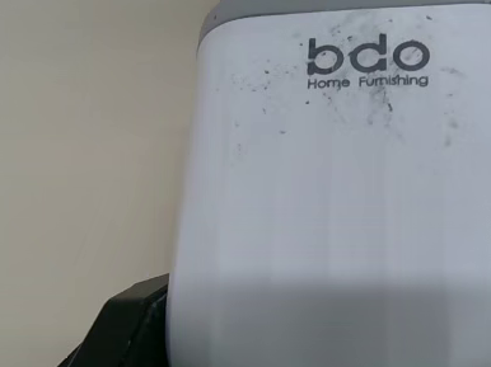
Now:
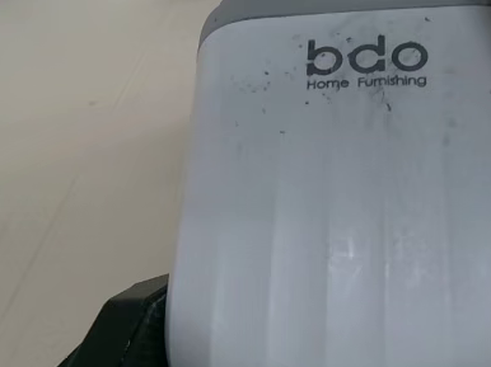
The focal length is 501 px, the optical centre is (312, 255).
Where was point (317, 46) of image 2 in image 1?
moved
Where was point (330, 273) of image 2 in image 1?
moved
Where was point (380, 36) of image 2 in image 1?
moved
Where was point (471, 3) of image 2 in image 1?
moved
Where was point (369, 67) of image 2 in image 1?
moved
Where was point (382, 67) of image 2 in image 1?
moved
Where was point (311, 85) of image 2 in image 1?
moved
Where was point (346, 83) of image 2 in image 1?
moved
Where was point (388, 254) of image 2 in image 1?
moved
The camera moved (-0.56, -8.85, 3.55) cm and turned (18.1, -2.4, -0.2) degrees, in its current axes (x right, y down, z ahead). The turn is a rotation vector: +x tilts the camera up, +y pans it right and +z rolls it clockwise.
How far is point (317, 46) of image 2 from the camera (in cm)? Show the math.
In image 1: it moved, so can't triangulate
Estimated depth ≈ 8.4 cm
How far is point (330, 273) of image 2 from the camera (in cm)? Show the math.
In image 1: it moved, so can't triangulate
Estimated depth ≈ 6.9 cm
